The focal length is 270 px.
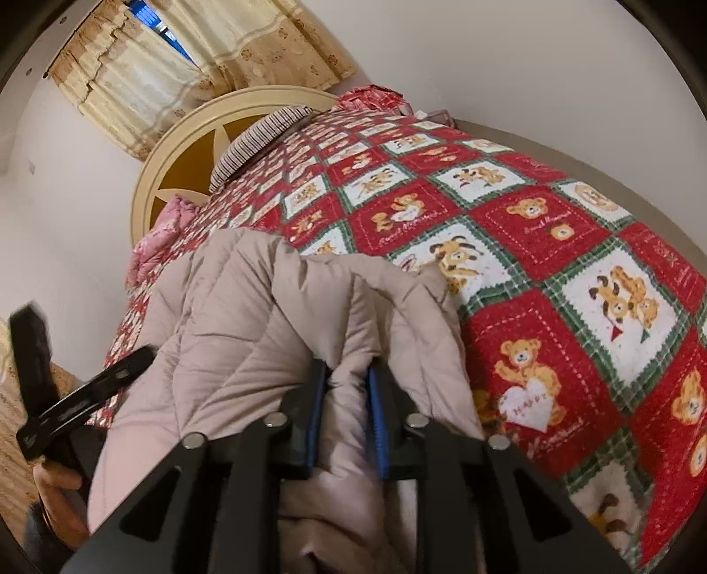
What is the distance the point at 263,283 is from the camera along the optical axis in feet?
0.44

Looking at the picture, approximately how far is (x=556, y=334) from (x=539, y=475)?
0.07m

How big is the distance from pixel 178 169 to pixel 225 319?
174.9cm

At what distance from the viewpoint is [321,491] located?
7.0 cm

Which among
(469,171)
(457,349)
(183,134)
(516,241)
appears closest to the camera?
(457,349)

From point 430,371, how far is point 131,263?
5.704 ft

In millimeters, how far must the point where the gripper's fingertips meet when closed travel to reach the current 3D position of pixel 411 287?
53

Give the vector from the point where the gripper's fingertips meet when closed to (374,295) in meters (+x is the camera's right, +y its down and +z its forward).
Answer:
(0.012, -0.039, 0.003)

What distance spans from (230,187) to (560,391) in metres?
1.24

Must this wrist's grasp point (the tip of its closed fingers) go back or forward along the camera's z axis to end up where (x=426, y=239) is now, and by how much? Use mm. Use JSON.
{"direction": "forward", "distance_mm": 54}

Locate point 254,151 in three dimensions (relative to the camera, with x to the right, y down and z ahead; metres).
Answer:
(-0.422, -0.680, 1.046)

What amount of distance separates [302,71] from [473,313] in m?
1.62

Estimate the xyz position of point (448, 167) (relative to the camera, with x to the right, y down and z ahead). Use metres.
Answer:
(0.100, -0.133, 0.233)

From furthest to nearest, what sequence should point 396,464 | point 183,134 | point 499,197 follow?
point 183,134 > point 499,197 > point 396,464

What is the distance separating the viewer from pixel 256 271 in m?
0.14

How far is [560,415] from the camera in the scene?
0.252 feet

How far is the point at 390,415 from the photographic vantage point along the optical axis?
0.08 metres

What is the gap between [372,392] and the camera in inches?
3.76

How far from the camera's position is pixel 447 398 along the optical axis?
9.0 cm

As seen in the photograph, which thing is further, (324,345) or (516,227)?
(516,227)

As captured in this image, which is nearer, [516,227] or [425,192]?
[516,227]

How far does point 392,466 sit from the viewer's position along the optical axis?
0.207 ft

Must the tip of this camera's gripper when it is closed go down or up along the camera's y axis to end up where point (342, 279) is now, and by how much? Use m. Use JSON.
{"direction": "up", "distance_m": 0.046}

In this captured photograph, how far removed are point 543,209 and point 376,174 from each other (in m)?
0.20

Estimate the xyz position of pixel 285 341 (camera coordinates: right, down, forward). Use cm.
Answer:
(-2.8, 1.8, 11.9)

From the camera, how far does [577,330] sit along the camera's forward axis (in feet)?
0.30

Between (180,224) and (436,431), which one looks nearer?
(436,431)
